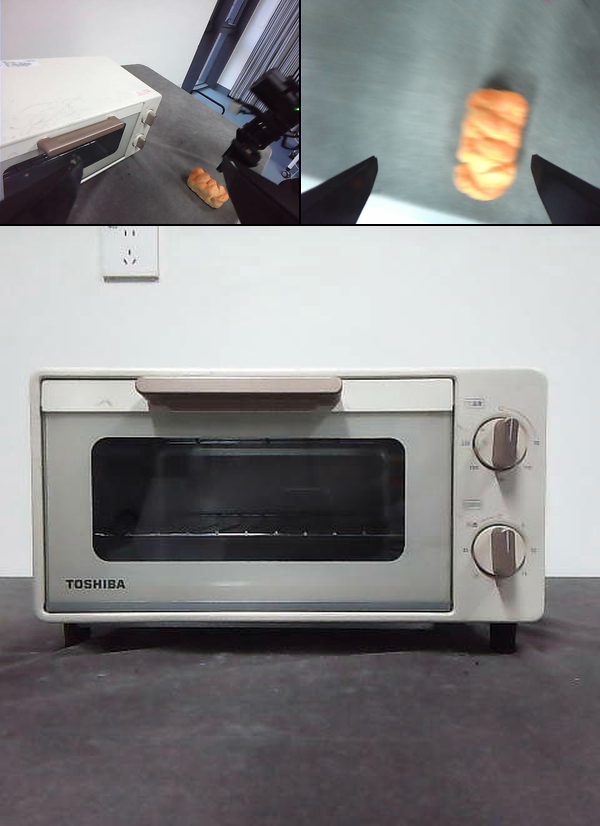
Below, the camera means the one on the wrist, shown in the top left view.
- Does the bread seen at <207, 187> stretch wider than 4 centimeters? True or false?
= True
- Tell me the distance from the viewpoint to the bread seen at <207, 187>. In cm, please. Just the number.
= 52.4
